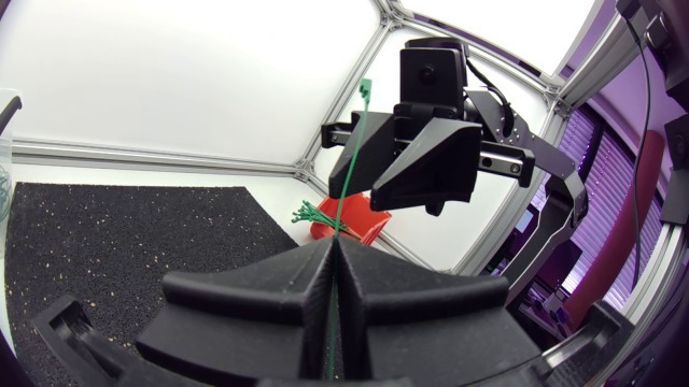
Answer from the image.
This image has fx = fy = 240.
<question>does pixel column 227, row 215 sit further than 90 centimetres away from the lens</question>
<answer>No.</answer>
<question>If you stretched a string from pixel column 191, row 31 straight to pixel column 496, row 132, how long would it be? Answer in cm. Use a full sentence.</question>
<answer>As the crow flies, pixel column 191, row 31 to pixel column 496, row 132 is 58.7 centimetres.</answer>
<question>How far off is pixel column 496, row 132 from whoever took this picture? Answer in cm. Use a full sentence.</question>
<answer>From the viewpoint of this photo, pixel column 496, row 132 is 22.1 centimetres away.</answer>
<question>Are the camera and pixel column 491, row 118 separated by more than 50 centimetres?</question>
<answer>No.</answer>
